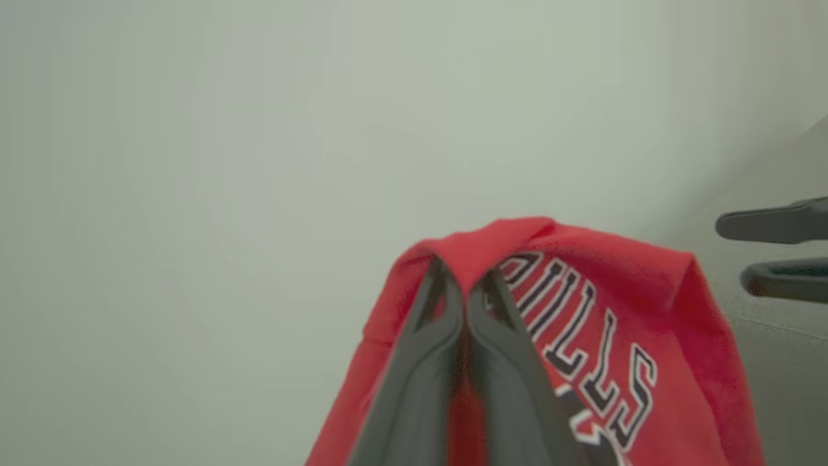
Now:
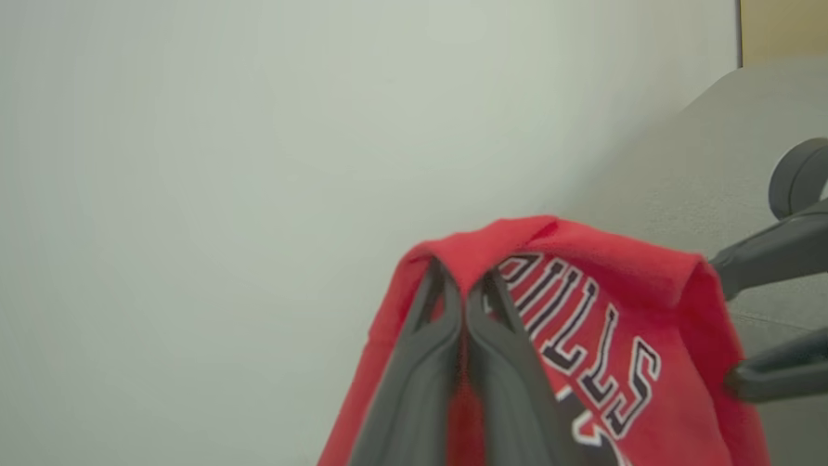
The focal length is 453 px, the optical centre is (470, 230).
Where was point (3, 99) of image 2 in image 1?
[148, 106]
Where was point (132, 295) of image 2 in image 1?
[245, 290]
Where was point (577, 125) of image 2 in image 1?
[678, 140]
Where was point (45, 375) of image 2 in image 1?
[165, 358]
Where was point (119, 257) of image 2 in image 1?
[236, 253]
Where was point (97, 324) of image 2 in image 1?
[213, 314]
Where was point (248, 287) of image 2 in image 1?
[346, 289]
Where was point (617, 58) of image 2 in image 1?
[723, 71]
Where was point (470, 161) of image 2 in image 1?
[564, 175]
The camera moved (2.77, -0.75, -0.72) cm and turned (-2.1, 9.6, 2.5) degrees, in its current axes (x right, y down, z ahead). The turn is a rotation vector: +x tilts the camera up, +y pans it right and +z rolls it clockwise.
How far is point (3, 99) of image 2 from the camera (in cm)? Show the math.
In image 1: (148, 106)
Lens distortion: too large to triangulate
Depth ~ 47.2 cm
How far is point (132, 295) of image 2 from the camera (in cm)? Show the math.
In image 1: (245, 290)
Lens distortion: too large to triangulate
Depth ~ 56.5 cm
